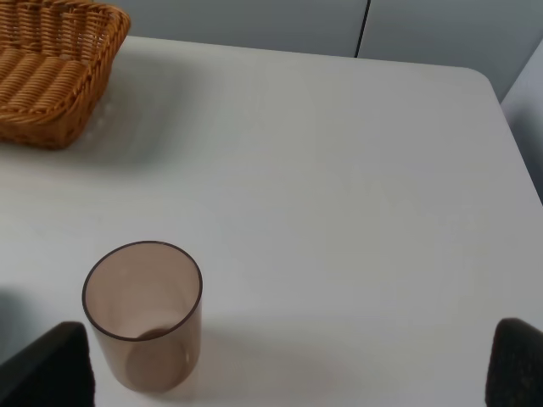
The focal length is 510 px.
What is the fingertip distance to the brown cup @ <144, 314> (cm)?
28.7 cm

